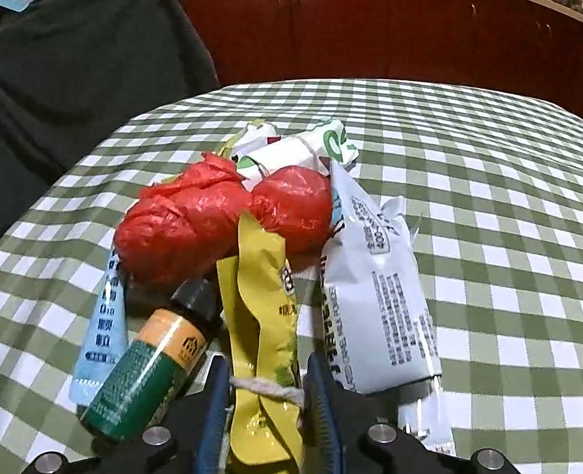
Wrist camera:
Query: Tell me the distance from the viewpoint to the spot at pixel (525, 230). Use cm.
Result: The camera is 18.2 cm from the spot at pixel (525, 230).
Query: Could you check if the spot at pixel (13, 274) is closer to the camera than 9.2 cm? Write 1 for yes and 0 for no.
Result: 0
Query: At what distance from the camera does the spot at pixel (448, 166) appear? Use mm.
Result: That's 224 mm.
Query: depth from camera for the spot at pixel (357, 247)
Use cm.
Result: About 13.0 cm from the camera.
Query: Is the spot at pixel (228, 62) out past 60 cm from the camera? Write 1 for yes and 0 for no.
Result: 1
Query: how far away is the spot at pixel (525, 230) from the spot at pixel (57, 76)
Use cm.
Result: About 139.2 cm.
